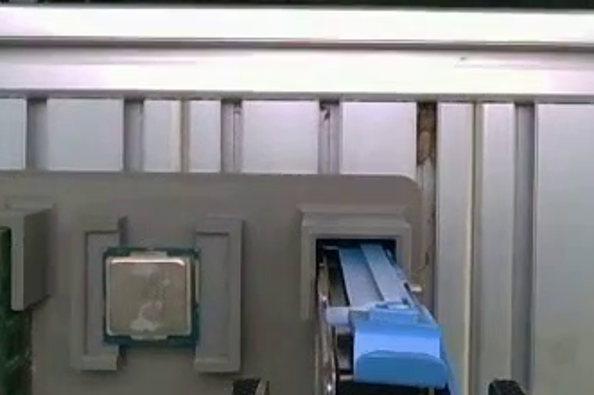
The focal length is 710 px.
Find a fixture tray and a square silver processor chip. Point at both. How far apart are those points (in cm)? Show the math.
Fixture tray: pixel (270, 212), depth ≈ 28.2 cm
Square silver processor chip: pixel (151, 293), depth ≈ 27.1 cm
Offset in the image plane ≈ 5.3 cm
Depth offset = 28.2 - 27.1 = 1.1 cm
Total distance = √(offset in the image plane² + depth offset²) = √(5.3² + 1.1²) = 5.4 cm
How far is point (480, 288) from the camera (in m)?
0.294
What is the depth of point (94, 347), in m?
0.274
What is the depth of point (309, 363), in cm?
28.2
